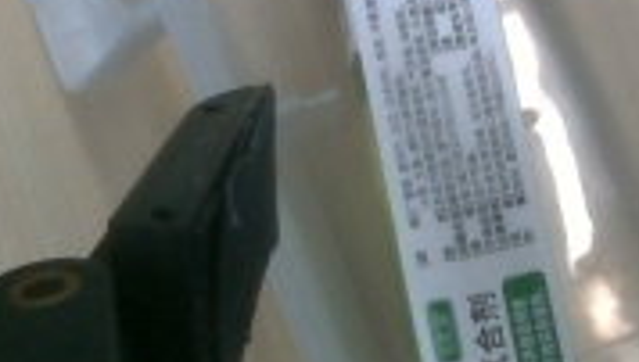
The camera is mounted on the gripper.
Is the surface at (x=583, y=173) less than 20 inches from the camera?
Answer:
yes
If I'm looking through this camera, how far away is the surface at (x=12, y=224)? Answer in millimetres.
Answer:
242
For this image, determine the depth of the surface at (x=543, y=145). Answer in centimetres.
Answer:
23.7
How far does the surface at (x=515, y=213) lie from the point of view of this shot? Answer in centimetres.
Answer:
13.8
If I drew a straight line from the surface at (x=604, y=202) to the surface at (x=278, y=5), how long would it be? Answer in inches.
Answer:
4.6
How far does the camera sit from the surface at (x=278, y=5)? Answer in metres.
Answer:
0.238
